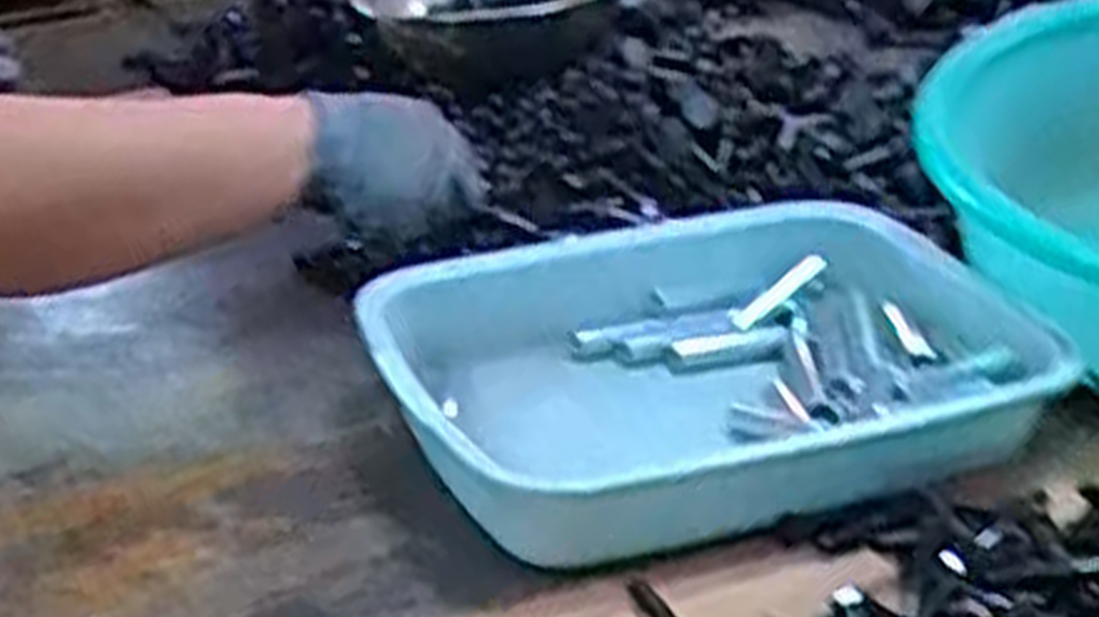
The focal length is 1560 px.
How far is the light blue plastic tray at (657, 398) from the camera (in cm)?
78.7
